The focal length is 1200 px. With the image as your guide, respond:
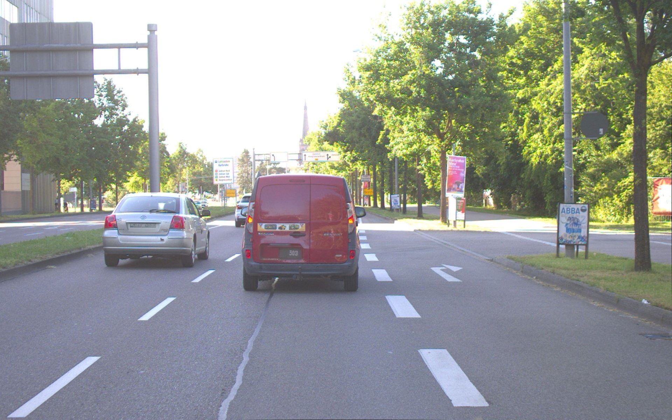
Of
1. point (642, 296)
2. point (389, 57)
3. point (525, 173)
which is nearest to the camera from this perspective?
point (642, 296)

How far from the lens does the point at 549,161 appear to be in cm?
6404

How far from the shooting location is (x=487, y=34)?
48.6m

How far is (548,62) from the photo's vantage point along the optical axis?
212 feet

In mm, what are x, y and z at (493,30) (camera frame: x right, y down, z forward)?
(6465, -7061, 48579)

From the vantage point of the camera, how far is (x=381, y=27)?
159 ft

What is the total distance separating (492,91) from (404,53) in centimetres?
385

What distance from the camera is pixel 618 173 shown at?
55.5m

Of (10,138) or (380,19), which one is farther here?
(10,138)

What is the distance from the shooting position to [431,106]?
47296mm

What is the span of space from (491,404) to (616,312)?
24.2 feet

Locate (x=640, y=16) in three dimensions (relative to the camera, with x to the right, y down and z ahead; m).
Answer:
(5.49, -3.36, 21.47)

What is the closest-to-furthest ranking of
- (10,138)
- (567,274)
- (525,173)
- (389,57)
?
(567,274)
(389,57)
(525,173)
(10,138)

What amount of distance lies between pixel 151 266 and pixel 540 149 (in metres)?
40.3

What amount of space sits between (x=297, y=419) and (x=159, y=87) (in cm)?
3949

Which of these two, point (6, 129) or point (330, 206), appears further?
point (6, 129)

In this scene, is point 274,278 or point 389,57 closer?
point 274,278

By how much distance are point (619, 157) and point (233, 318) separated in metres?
44.7

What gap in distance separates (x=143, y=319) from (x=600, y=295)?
6.76m

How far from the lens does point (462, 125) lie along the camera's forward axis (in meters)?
49.0

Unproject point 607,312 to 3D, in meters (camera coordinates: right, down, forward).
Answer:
(3.58, 1.38, 15.65)

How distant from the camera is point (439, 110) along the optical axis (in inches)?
1837

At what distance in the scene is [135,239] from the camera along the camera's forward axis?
72.5 feet
